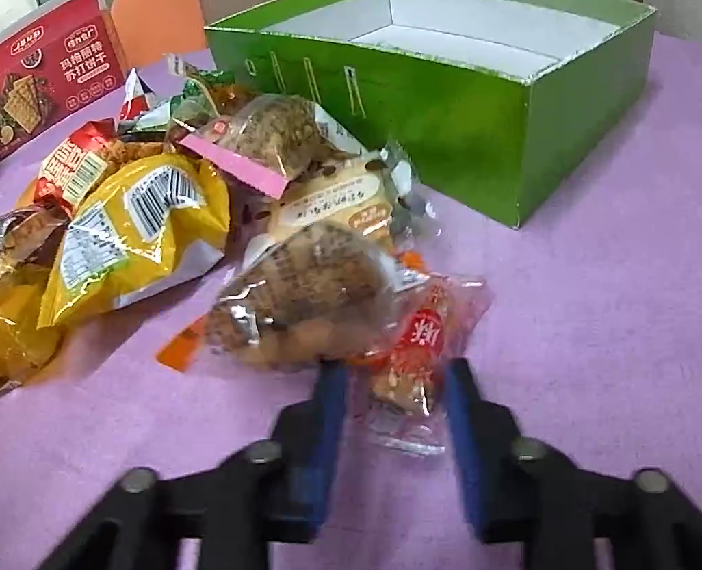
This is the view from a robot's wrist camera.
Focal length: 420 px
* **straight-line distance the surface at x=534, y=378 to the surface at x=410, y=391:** 0.04 m.
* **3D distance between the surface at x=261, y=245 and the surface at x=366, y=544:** 0.12 m.
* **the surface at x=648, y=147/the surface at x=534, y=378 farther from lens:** The surface at x=648, y=147.
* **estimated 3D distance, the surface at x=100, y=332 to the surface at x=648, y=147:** 0.31 m.
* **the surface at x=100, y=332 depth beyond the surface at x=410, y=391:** 0.06 m.
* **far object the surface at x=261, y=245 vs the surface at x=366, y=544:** The surface at x=261, y=245.
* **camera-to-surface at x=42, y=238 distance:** 0.19 m.
